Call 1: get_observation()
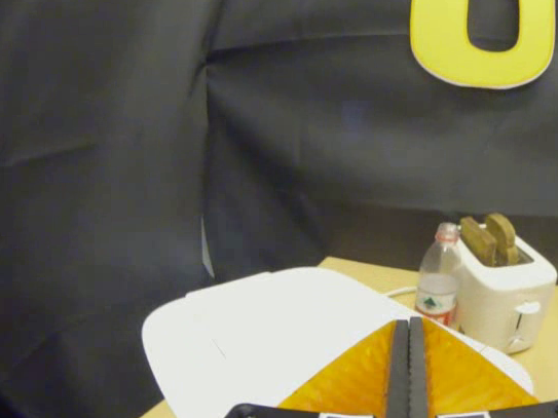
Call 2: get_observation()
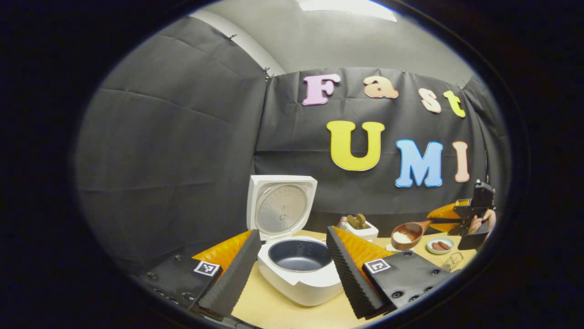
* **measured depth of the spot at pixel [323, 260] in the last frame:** 16.7 inches
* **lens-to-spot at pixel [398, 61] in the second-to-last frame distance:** 22.1 inches
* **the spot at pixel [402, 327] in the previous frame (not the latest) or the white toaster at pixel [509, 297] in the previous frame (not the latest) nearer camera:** the spot at pixel [402, 327] in the previous frame (not the latest)
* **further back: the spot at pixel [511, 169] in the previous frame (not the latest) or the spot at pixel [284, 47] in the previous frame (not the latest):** the spot at pixel [284, 47] in the previous frame (not the latest)
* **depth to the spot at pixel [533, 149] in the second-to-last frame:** 18.5 inches
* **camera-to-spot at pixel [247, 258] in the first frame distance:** 36.8 inches
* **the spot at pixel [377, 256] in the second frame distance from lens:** 3.0 inches
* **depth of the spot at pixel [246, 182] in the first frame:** 33.5 inches
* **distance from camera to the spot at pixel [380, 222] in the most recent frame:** 27.4 inches
